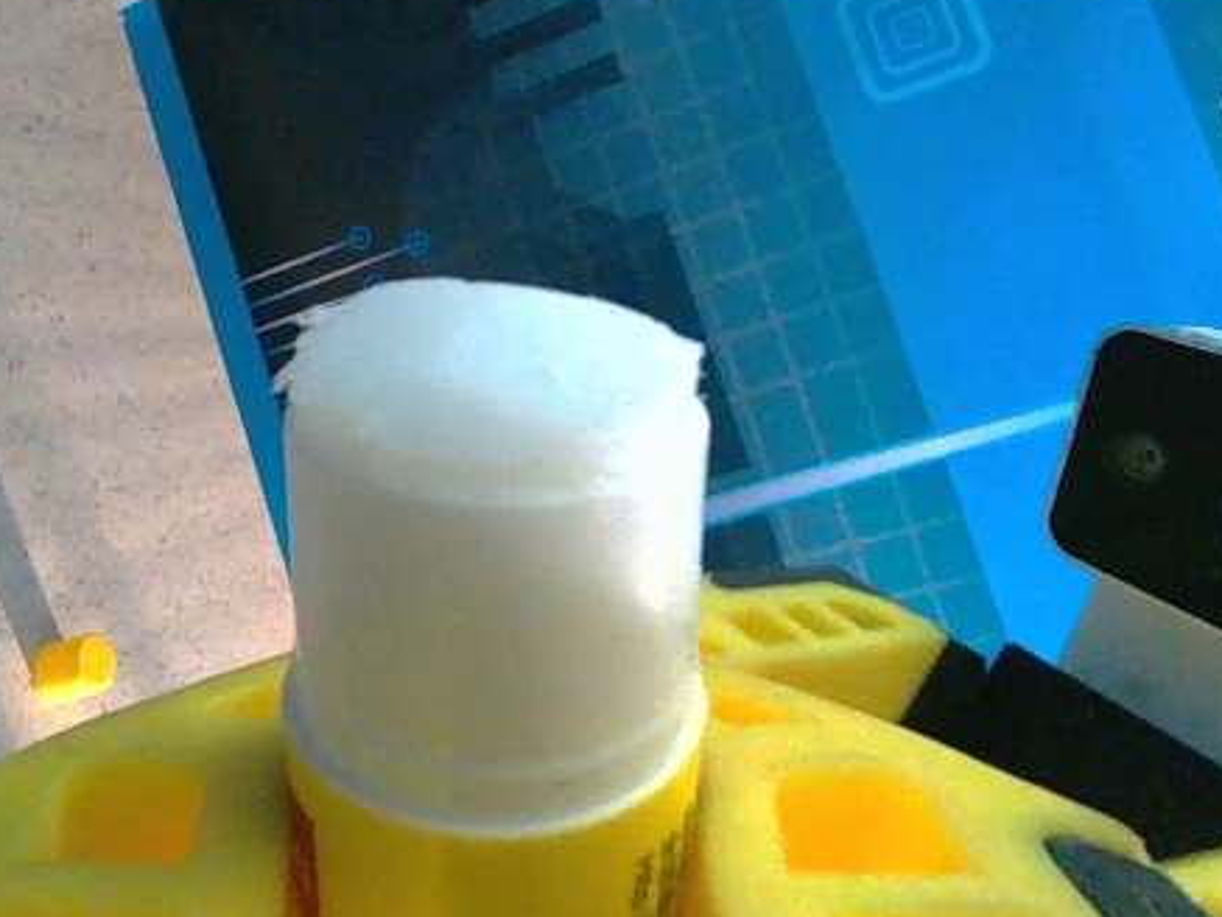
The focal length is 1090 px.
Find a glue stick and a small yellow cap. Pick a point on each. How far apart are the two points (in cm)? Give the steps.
Glue stick: at (496, 440), depth: about 5.7 cm
Small yellow cap: at (74, 666), depth: about 47.3 cm
Gap in the image plane: about 23.0 cm
Depth gap = 47.3 - 5.7 = 41.6 cm
Straight-line distance = sqrt(gap in the image plane^2 + depth gap^2) = sqrt(23.0^2 + 41.6^2) = 47.5 cm
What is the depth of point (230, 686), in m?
0.084
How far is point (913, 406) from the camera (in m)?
0.662
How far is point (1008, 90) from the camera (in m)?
0.643
